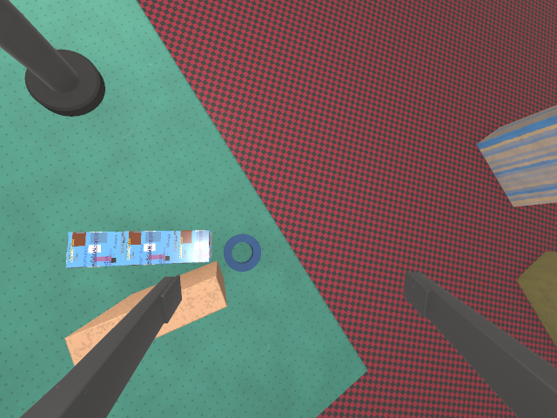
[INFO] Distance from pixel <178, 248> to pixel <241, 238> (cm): 11.4 cm
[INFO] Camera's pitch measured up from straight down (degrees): 14°
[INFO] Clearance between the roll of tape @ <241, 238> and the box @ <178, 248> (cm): 1.7 cm
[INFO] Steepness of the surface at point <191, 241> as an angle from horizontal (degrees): 0°
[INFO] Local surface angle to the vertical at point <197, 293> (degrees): 90°
